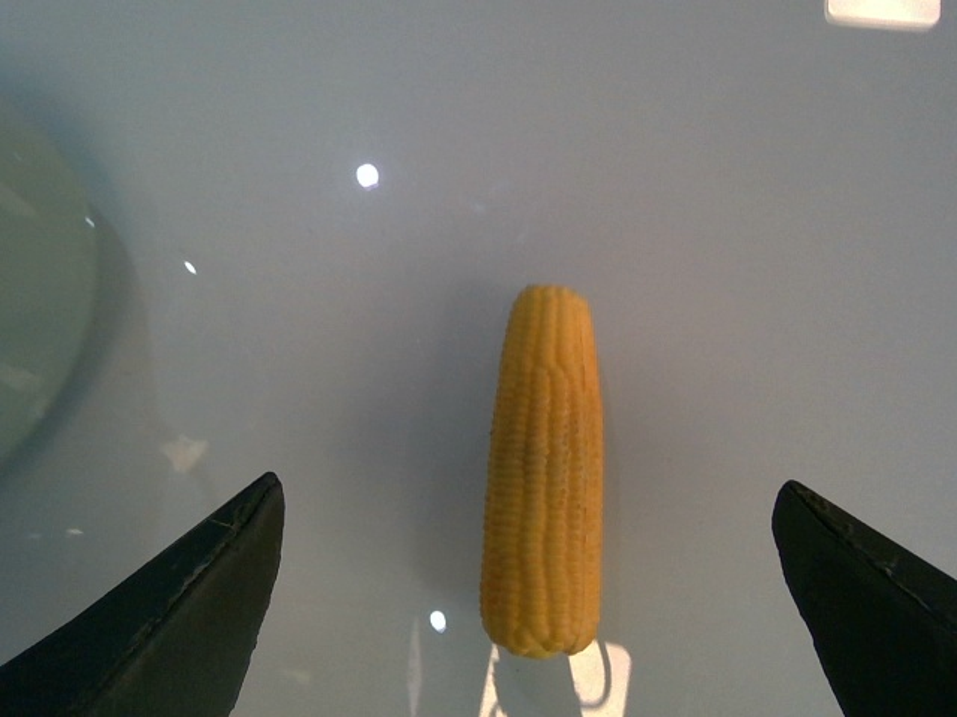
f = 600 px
Q: How far is the fingertip position from the corn at column 546, row 471? Use a full sentence.
A: The corn at column 546, row 471 is located 13.7cm from the end effector's fingertips.
